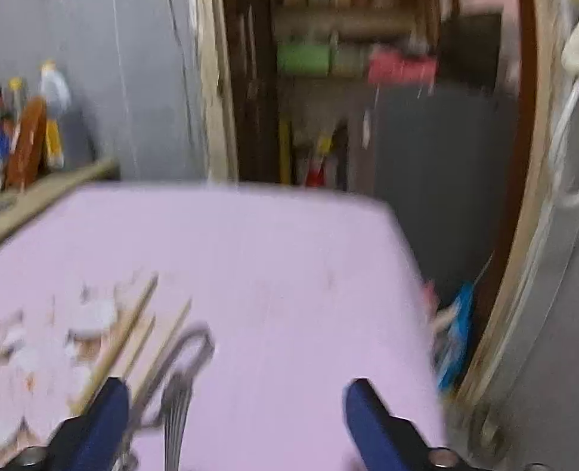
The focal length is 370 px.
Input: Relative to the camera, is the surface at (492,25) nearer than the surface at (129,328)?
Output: nope
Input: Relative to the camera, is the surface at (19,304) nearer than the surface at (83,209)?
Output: yep
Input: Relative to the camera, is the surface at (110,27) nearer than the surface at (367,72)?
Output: yep
